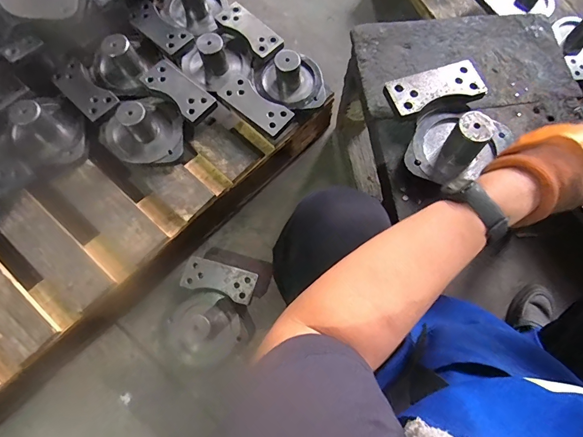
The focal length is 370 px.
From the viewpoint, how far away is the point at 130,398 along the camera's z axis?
2.509 ft

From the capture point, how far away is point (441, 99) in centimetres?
53.4

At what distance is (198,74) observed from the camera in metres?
0.785

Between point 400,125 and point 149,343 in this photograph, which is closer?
point 400,125

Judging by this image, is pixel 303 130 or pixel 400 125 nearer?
pixel 400 125

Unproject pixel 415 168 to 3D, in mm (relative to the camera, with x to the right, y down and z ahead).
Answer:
(180, -72, 515)

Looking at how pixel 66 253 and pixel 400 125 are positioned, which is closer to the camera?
pixel 400 125

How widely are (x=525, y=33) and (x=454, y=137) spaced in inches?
12.34

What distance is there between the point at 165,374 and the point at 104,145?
0.461 m

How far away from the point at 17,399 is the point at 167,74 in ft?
2.189

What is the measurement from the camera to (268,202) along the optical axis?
2.772 feet

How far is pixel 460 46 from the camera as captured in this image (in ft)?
1.983

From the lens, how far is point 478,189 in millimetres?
267

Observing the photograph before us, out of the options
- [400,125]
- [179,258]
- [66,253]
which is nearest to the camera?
[400,125]

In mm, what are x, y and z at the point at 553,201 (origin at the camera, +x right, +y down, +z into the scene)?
(205, -14, 268)

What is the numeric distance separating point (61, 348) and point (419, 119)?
0.780 metres

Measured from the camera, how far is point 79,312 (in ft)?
2.252

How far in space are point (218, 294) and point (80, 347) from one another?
0.280 metres

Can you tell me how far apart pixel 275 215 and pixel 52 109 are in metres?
0.464

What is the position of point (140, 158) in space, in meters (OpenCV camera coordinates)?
(-0.282, -0.115, 0.743)

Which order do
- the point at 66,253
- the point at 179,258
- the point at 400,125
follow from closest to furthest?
the point at 400,125 < the point at 66,253 < the point at 179,258

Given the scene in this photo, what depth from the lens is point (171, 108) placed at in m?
0.750

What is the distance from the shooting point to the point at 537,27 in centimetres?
60.7
